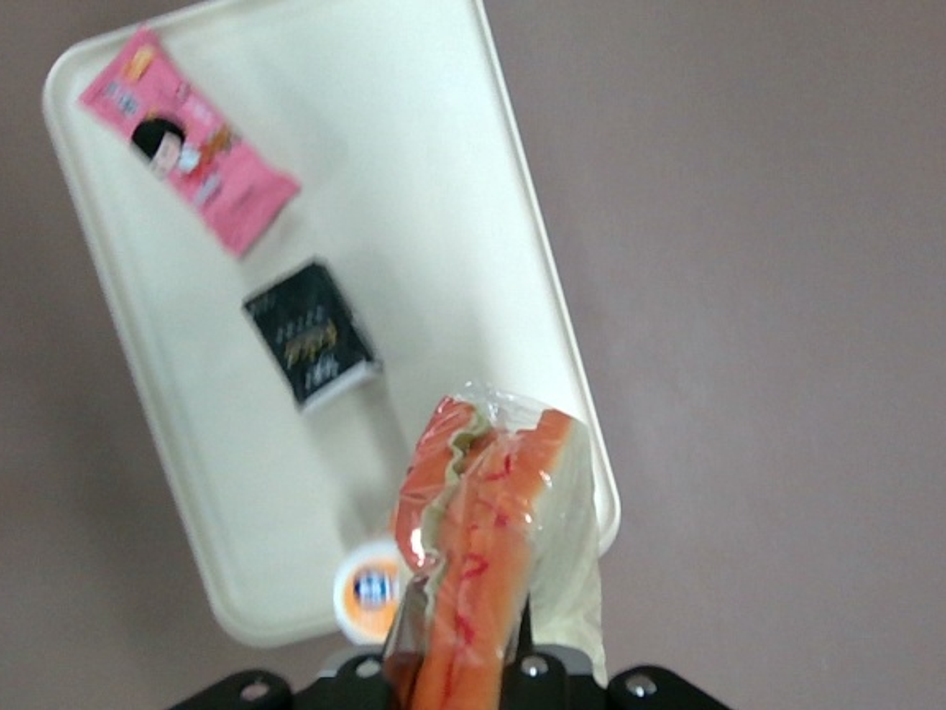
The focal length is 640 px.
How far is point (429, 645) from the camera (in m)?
0.127
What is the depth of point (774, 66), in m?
0.368
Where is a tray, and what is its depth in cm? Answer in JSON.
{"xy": [375, 99], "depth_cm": 37.4}
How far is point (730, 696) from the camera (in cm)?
40.9
